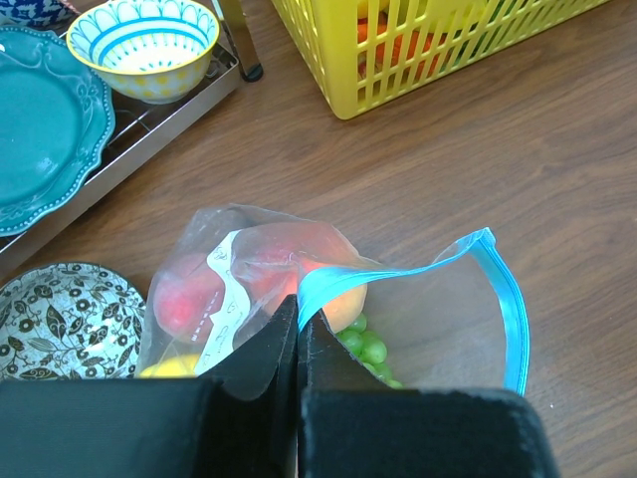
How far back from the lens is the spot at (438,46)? Approximately 32.0cm.
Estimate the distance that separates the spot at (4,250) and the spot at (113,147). Approximately 12.1cm.
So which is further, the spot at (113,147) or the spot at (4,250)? The spot at (113,147).
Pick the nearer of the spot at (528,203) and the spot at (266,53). The spot at (528,203).
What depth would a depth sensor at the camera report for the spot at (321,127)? Approximately 38.5cm.
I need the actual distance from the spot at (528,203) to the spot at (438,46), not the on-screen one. Approximately 16.1cm.
